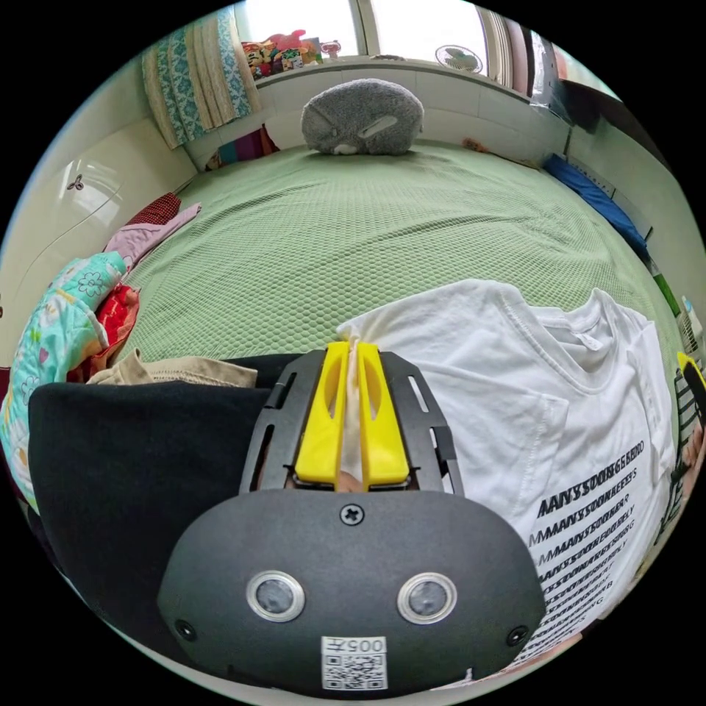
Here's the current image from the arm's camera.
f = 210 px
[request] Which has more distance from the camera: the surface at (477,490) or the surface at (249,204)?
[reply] The surface at (249,204)
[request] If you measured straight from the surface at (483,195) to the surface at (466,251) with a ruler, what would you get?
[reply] ~37.0 centimeters
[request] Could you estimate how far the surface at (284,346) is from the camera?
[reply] ~21.9 centimeters
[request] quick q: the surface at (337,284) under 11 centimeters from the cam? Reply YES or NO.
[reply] NO
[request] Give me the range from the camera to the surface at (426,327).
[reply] ~20.7 centimeters
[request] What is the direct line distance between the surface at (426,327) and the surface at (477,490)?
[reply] ~16.6 centimeters
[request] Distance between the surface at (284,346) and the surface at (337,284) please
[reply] ~10.3 centimeters
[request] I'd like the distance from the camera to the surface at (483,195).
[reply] ~40.9 centimeters
